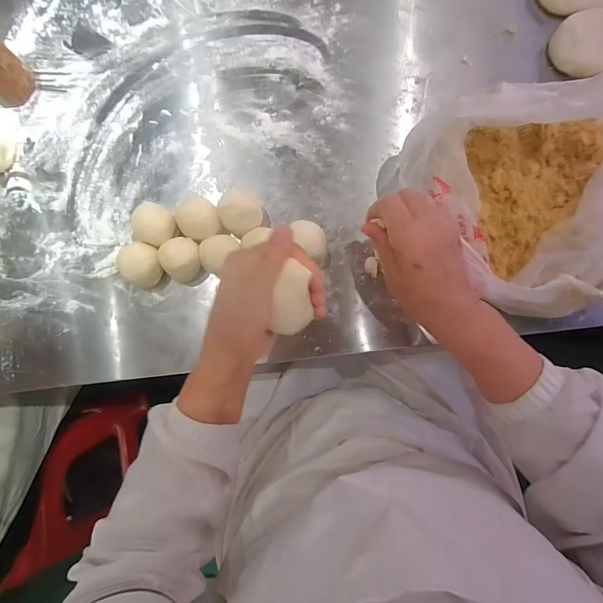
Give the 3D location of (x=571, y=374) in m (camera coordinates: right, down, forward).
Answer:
(0.232, 0.062, 0.304)

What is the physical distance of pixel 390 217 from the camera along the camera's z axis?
0.992 feet

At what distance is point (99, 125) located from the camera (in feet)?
1.512

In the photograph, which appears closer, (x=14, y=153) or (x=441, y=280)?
(x=441, y=280)

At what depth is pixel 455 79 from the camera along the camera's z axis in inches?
17.37

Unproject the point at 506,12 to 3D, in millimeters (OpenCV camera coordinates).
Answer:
(269, -380, 459)

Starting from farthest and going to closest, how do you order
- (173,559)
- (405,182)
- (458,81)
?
1. (458,81)
2. (405,182)
3. (173,559)

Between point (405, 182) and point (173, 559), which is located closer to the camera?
point (173, 559)

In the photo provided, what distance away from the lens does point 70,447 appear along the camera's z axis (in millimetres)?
894

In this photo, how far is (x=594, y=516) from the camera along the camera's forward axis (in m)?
0.282

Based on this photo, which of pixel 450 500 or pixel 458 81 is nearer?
pixel 450 500

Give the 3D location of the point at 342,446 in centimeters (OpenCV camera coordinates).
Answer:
(4.4, 15.9, 38.0)

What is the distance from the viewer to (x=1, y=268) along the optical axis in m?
0.460

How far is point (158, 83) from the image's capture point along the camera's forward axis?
0.461m

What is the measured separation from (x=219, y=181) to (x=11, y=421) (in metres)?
0.660

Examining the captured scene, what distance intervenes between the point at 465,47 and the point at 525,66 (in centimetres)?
7.9

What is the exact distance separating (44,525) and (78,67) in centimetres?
97.1

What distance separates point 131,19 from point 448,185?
48.6 centimetres

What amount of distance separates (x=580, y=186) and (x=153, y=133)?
53.1 cm

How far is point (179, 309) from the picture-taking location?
448mm

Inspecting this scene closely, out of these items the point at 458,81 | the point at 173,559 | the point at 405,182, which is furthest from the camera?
the point at 458,81

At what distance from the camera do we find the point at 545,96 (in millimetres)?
349

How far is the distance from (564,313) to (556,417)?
0.157 metres
